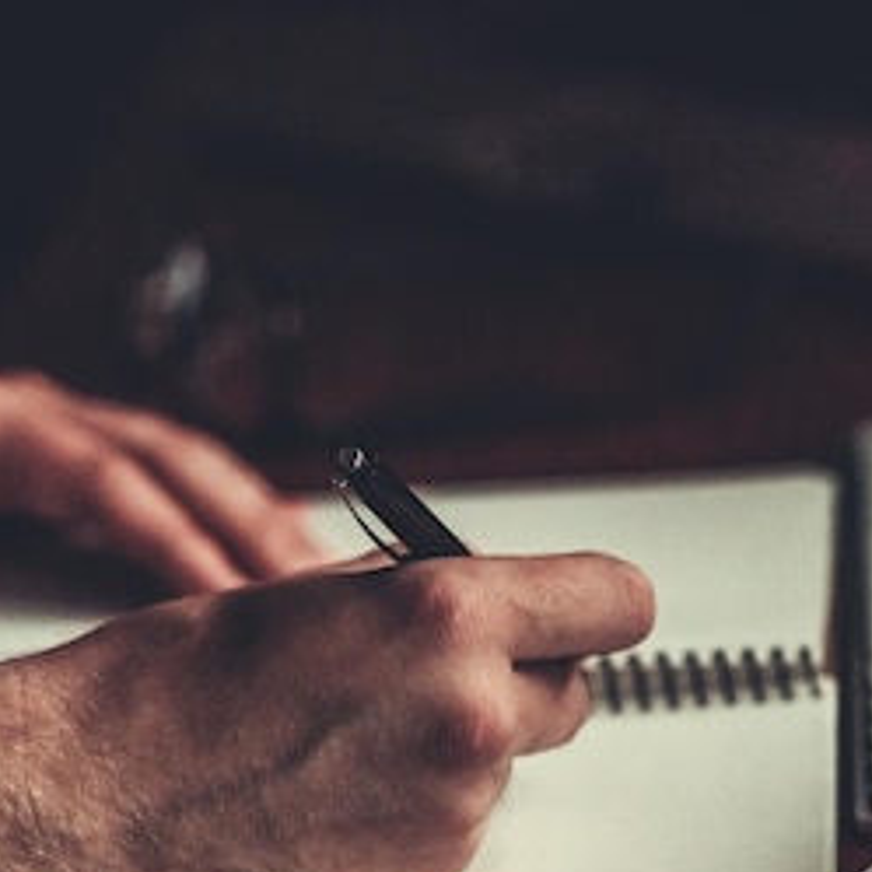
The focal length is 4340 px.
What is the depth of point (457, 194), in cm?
135.7
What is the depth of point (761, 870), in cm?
93.9
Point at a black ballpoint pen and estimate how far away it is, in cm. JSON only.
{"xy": [393, 509], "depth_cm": 94.0}
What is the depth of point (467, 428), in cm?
120.3
